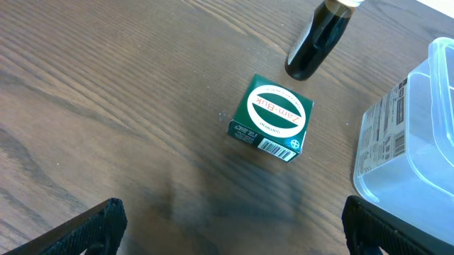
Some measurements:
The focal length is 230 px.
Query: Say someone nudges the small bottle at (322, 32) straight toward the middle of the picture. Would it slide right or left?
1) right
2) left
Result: 2)
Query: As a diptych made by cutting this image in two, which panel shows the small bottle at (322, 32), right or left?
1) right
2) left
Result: 1)
